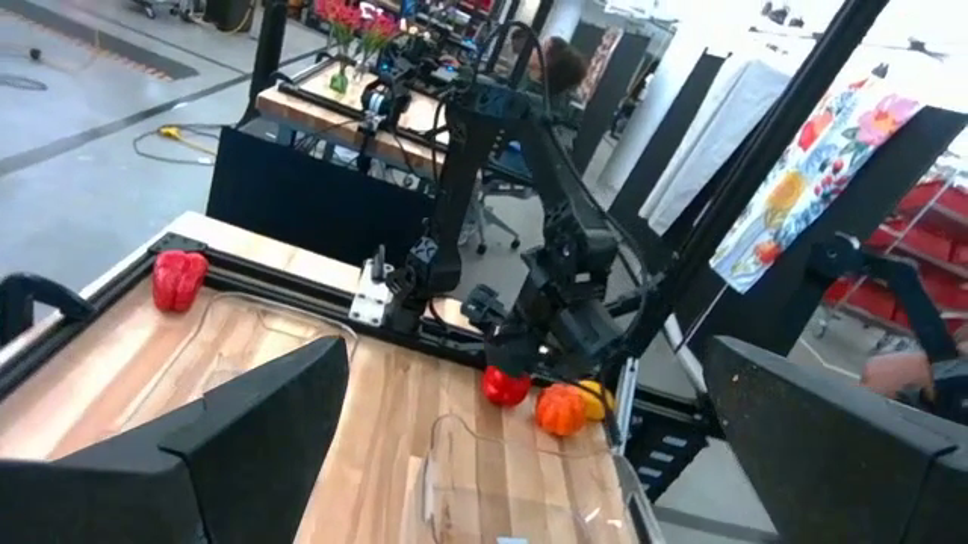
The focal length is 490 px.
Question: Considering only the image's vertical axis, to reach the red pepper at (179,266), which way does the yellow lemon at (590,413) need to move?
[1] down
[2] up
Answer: [2] up

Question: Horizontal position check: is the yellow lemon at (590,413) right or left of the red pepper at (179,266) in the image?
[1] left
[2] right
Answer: [2] right

